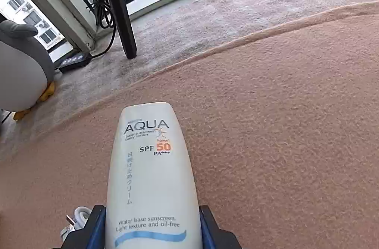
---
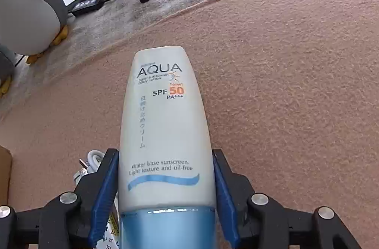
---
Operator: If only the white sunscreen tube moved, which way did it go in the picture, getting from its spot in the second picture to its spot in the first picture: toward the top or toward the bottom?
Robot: toward the bottom
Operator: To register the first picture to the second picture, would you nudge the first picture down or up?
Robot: up
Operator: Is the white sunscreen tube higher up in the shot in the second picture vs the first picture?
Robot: yes
